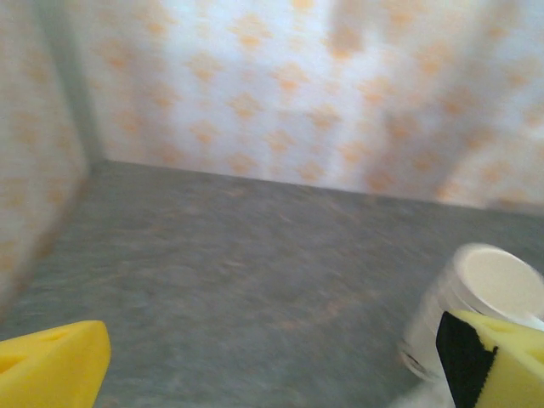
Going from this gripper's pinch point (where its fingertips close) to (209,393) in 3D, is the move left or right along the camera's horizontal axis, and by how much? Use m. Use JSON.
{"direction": "left", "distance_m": 0.073}

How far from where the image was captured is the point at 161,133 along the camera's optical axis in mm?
639

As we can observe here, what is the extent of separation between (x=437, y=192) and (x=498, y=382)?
70.0 cm

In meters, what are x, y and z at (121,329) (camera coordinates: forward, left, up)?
(0.449, 0.197, -0.169)

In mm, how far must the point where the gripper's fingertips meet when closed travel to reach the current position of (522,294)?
345

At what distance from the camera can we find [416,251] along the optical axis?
0.61 metres

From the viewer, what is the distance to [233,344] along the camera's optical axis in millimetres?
452

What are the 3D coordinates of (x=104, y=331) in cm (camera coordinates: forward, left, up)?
(9.2, 4.5, -3.5)

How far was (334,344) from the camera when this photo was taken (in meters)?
0.47

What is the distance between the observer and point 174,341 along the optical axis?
44.7 cm

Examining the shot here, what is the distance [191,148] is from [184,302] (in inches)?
12.09

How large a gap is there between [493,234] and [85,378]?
2.505 ft

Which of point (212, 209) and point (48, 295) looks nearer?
point (48, 295)

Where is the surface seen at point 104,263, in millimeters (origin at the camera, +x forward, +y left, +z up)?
(518, 254, -92)

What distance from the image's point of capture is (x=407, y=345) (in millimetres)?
449

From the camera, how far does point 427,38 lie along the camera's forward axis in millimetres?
495

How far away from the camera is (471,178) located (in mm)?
665

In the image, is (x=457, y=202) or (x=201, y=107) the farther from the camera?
(x=457, y=202)

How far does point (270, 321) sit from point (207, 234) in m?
0.19

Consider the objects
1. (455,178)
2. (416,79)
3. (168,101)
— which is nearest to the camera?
(416,79)

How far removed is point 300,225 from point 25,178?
17.71 inches

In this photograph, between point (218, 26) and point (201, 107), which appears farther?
point (201, 107)

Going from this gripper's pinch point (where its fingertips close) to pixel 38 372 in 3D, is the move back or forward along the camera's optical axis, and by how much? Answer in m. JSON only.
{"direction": "back", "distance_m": 0.025}

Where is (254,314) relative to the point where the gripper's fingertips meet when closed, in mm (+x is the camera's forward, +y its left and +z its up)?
(393, 21, -125)

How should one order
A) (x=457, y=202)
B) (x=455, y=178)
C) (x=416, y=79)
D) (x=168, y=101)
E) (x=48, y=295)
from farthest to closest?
(x=457, y=202) → (x=455, y=178) → (x=168, y=101) → (x=416, y=79) → (x=48, y=295)

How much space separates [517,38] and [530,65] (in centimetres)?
5.4

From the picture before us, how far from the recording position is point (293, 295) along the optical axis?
1.691 feet
